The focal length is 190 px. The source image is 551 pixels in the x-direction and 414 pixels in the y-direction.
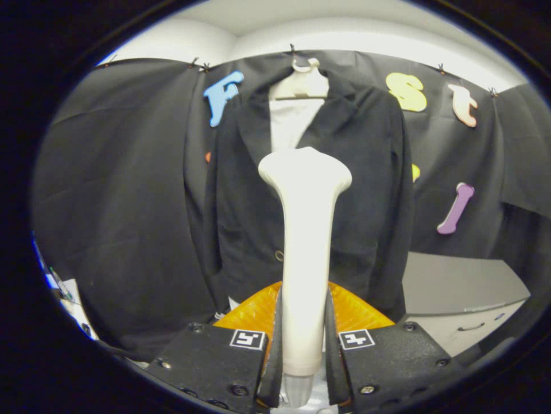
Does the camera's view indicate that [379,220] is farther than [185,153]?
No

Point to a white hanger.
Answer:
(302, 83)

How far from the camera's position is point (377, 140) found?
0.271 metres

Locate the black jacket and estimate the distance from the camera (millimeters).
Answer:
(359, 190), 292 millimeters

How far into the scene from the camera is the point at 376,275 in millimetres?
323

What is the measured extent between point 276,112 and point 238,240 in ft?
1.034

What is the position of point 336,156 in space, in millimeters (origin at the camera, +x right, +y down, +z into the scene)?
(101, -101, 294)

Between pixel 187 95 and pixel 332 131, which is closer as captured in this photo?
pixel 332 131

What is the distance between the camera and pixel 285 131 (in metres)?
0.329

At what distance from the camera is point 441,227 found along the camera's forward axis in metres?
0.584

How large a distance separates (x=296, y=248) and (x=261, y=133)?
0.290 m

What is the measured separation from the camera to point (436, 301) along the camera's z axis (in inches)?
8.46

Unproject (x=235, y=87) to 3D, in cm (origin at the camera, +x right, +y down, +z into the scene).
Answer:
(-25.2, -72.6, 77.4)

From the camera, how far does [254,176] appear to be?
35.0cm

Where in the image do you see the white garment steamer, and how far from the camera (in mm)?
[305,230], 130 mm

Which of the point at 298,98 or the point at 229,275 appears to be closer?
the point at 298,98

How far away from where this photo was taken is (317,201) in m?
0.137

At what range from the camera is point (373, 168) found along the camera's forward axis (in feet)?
0.918

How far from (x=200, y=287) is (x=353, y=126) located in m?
1.343

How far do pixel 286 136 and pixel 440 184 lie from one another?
0.711 m
